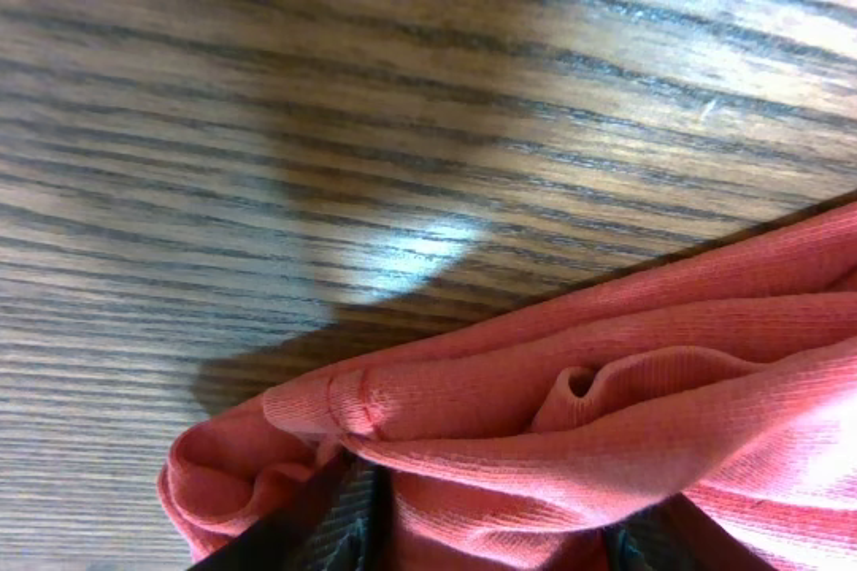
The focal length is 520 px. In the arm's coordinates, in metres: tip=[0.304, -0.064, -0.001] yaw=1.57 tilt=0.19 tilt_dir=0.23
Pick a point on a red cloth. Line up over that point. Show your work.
Red cloth: pixel (765, 378)
Where the gripper would land: (488, 469)
Offset right in the image ≈ 0.033 m
Offset up in the image ≈ 0.037 m
Image right, in the arm's axes = (cos(yaw), sin(yaw)) = (cos(1.57), sin(1.57)) = (0.001, 1.000)
Image up, in the arm's axes = (-sin(yaw), cos(yaw)) = (-1.000, 0.001)
Move = offset right × image right + offset up × image up = 0.033 × (0.001, 1.000) + 0.037 × (-1.000, 0.001) = (-0.037, 0.033) m
Target = tip + move = (0.304, -0.064) + (-0.037, 0.033) = (0.267, -0.031) m
Length of the move = √((-0.037)² + 0.033²) = 0.050 m
Lined up to begin with (within 0.02 m)? 0.050 ≥ 0.02, so no
